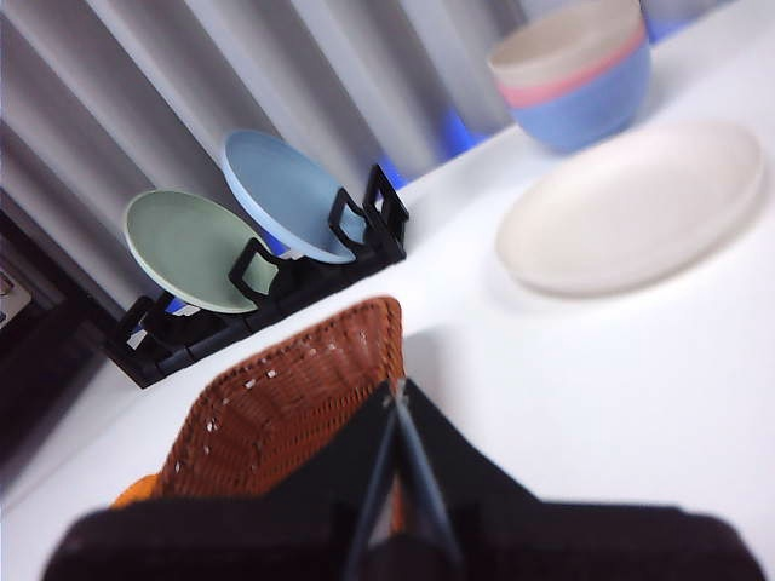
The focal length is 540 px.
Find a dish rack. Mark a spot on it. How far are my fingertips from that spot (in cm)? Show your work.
Where the fingertips would meet: pixel (396, 394), depth ≈ 13.4 cm
Dish rack: pixel (178, 339), depth ≈ 73.6 cm
Forward = object depth - fingertip depth = 73.6 - 13.4 = 60.2 cm
Right of the fingertips ≈ -29.3 cm
Down from the fingertips ≈ 4.2 cm
Distance = sqrt(forward^2 + right^2 + down^2) = sqrt(60.2^2 + (-29.3)^2 + 4.2^2) = 67.1 cm
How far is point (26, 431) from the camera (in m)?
0.87
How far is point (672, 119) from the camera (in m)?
0.54
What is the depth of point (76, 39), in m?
0.76
